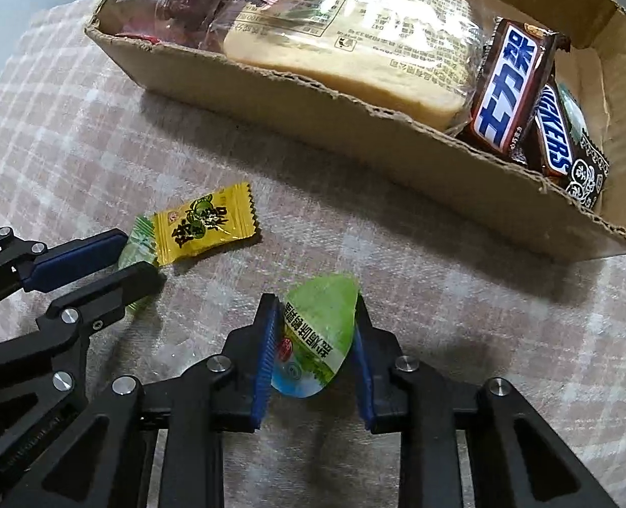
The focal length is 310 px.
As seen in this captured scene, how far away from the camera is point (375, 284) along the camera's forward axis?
128 millimetres

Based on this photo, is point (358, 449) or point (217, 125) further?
point (217, 125)

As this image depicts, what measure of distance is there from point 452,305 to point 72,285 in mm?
197

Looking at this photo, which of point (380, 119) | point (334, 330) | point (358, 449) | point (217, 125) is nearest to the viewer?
point (380, 119)

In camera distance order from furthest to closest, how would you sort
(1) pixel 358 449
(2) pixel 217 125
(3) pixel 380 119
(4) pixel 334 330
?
(2) pixel 217 125, (1) pixel 358 449, (4) pixel 334 330, (3) pixel 380 119

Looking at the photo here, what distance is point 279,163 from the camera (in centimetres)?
13.6

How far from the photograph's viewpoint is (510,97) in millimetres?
92

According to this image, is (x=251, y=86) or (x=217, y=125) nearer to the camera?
(x=251, y=86)

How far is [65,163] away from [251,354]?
0.586 feet

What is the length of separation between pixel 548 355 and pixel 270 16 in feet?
0.667

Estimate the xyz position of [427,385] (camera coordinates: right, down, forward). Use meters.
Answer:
(0.029, 0.034, 0.072)

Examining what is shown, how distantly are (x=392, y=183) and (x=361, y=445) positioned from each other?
11.9 centimetres

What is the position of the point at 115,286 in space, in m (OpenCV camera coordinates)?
(-0.081, 0.015, 0.110)

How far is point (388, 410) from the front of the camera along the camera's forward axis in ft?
0.225

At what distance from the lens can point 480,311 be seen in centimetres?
12.3

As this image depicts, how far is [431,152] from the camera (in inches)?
3.08

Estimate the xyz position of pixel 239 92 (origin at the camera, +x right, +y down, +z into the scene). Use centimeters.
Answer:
(-2.5, -5.6, 9.5)

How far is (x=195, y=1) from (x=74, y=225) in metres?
0.139

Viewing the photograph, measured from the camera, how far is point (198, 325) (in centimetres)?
13.3

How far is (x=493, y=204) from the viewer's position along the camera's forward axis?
93mm

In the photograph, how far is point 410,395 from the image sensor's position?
0.071m

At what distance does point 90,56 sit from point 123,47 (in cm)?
14.3

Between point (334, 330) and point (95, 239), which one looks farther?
point (95, 239)
